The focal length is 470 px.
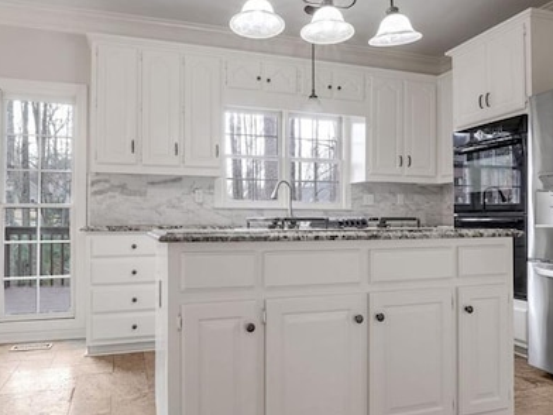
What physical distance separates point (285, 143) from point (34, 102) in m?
2.18

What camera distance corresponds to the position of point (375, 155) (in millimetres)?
4438

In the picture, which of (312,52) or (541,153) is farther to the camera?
(312,52)

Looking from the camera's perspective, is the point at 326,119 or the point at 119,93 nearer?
the point at 119,93

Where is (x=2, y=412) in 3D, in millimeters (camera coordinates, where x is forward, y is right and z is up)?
(2298, -1392, -1041)

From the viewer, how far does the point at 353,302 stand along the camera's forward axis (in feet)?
6.22

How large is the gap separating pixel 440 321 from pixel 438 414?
15.7 inches

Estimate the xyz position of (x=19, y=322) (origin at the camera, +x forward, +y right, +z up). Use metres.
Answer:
(3.67, -2.08, -0.93)

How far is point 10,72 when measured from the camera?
3.66m

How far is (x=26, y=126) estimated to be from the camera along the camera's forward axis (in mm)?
3781

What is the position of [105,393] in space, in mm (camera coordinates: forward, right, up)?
(2605, -977, -1055)

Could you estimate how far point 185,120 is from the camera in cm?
378

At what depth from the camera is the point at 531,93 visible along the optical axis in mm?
3253

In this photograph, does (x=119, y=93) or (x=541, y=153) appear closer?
(x=541, y=153)

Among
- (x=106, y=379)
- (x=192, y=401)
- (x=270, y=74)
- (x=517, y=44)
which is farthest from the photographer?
(x=270, y=74)

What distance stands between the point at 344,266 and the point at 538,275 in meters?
1.75

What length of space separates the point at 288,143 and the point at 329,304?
2702 mm

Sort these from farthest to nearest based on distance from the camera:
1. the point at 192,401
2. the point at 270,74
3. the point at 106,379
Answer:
1. the point at 270,74
2. the point at 106,379
3. the point at 192,401

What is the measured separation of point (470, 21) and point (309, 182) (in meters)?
1.97

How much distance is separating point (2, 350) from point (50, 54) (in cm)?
236

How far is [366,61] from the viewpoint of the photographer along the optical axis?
469 centimetres

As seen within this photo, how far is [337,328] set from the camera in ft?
6.13

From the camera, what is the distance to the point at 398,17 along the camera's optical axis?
2.15 m
